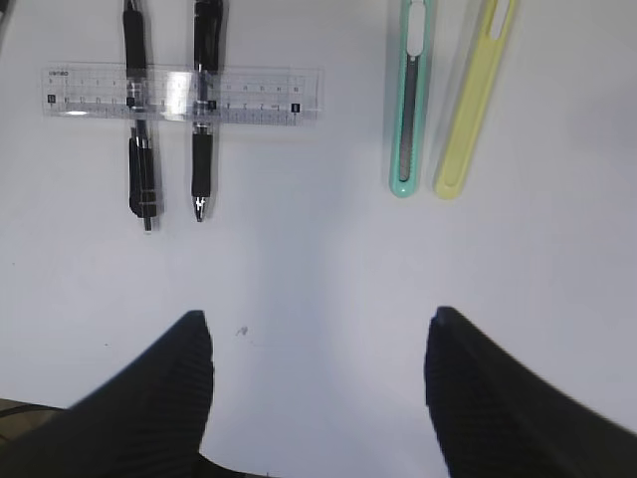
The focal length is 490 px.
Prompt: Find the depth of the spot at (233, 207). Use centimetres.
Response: Looks like 30.9 cm.

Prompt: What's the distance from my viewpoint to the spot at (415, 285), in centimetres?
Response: Looks like 30.3 cm.

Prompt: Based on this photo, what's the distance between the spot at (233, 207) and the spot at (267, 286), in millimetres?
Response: Estimated: 55 mm.

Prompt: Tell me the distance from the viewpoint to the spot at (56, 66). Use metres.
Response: The depth is 0.309 m.

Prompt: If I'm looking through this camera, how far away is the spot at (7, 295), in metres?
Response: Somewhere near 0.333 m.

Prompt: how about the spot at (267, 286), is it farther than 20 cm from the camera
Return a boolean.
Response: True

